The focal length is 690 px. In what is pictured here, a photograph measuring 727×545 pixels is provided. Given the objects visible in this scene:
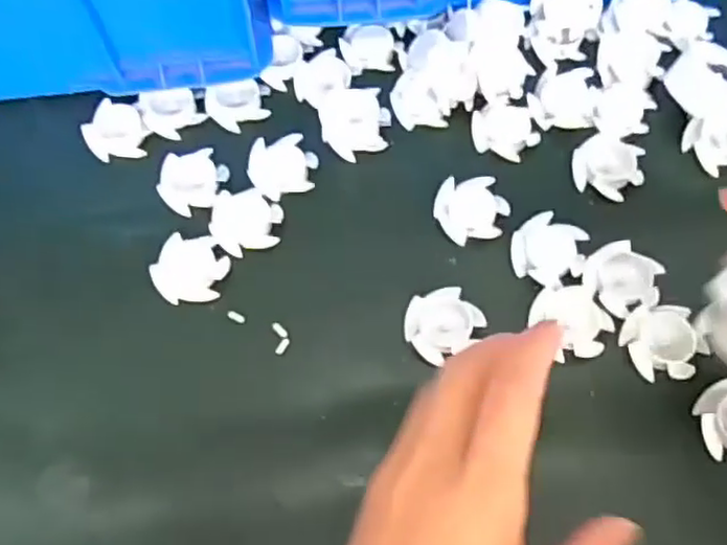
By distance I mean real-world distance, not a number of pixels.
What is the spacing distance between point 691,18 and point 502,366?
0.32 metres

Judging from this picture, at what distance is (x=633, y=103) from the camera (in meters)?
0.42

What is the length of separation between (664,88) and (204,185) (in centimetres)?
28.3

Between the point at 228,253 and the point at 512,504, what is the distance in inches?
8.90

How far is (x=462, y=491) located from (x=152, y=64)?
0.32 m

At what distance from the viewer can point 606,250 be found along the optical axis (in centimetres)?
37.9

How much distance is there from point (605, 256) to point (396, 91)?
163 mm

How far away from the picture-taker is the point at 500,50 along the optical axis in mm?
420

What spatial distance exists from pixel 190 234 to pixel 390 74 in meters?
0.17

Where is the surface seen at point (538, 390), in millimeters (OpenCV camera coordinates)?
(60, 41, 237)

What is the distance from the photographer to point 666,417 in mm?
347

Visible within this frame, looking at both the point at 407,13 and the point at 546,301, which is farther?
the point at 407,13

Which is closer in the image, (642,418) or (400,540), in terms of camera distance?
(400,540)

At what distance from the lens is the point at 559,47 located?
0.44 m

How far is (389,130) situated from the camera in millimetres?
424

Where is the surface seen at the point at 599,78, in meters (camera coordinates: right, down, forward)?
(0.147, -0.120, 0.427)

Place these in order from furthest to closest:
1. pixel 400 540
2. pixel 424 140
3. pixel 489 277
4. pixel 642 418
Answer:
pixel 424 140, pixel 489 277, pixel 642 418, pixel 400 540

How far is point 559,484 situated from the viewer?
0.34m

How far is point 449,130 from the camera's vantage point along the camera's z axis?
42.9 centimetres

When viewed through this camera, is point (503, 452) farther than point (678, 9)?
No

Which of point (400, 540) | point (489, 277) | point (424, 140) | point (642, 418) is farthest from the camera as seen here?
point (424, 140)

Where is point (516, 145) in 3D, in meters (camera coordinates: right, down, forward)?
(0.092, -0.076, 0.414)

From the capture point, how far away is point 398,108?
0.43 m
